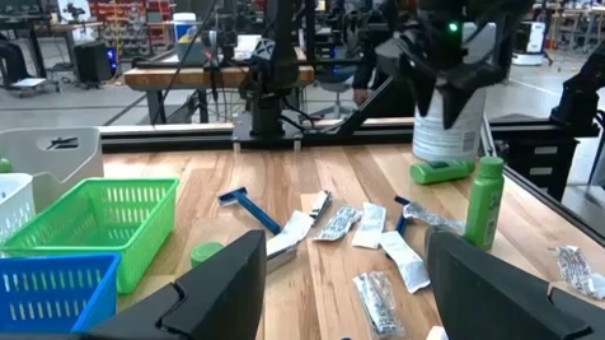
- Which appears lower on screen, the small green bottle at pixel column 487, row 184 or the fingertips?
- the fingertips
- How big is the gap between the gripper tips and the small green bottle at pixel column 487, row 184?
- 332 mm
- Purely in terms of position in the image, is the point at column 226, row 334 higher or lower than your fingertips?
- lower
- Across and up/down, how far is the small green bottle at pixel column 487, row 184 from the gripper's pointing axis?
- right: 157 mm and down: 79 mm
